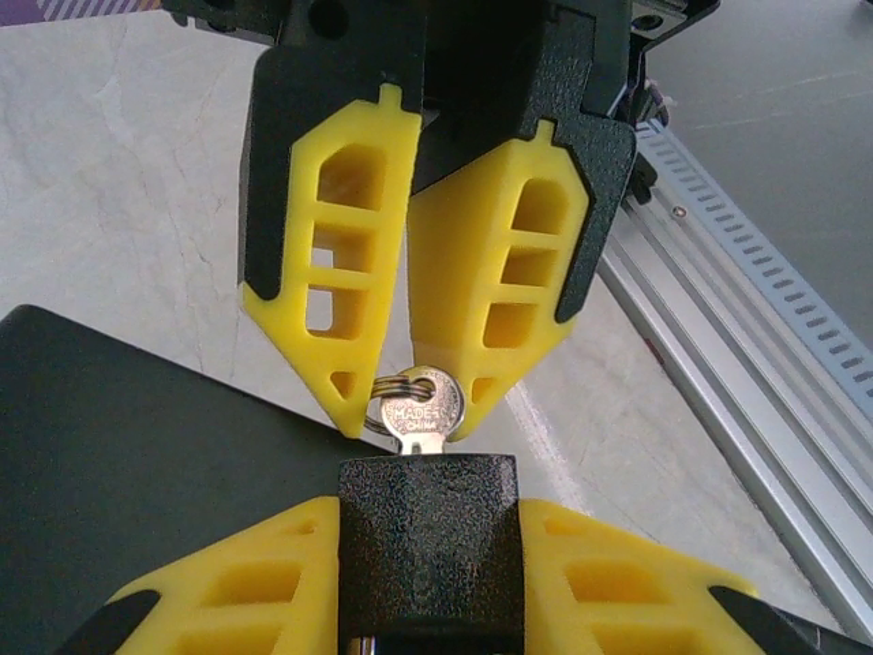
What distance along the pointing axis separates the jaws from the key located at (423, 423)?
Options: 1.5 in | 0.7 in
0.7 in
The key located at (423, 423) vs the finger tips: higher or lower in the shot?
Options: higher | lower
higher
